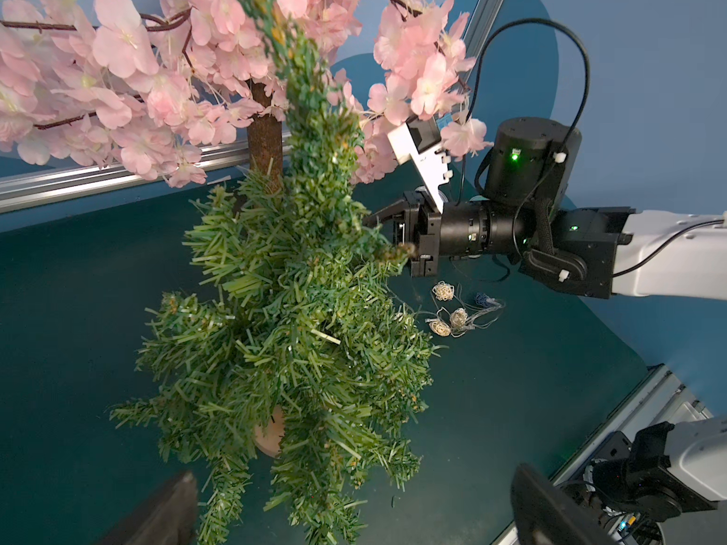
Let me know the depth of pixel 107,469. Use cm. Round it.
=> 34
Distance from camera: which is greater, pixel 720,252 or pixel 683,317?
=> pixel 683,317
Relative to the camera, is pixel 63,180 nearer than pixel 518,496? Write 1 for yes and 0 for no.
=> 0
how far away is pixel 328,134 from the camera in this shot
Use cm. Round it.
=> 12
